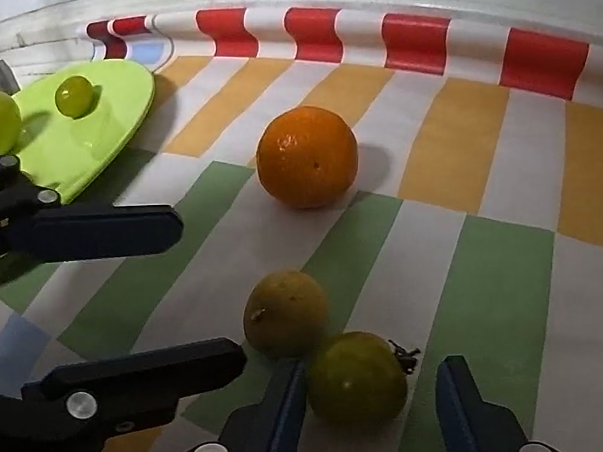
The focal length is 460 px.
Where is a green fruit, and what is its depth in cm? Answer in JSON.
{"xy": [359, 379], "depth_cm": 11.5}
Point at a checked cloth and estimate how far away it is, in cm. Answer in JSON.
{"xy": [510, 270], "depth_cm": 16.2}
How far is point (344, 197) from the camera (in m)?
0.19
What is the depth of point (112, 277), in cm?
17.1
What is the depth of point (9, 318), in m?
0.16
